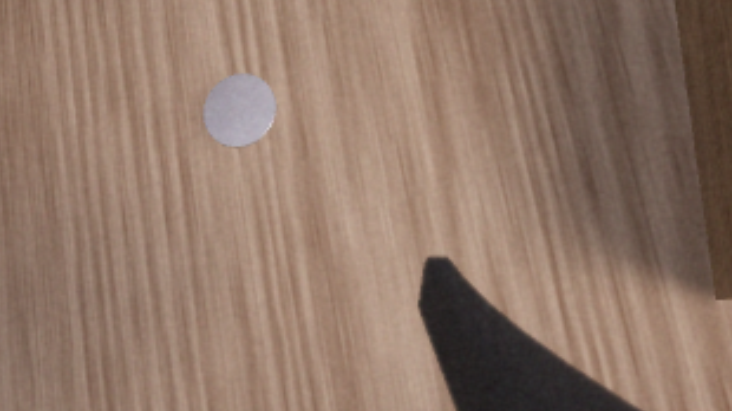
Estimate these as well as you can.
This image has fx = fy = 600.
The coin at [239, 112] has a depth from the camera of 19.8 centimeters.
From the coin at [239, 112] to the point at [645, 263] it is 12.8 centimeters.
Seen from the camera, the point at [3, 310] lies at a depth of 19.5 centimeters.
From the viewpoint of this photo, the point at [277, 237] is 19.0 centimeters away.
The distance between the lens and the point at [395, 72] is 19.7 centimeters.
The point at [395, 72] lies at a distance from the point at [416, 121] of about 1.8 centimeters.
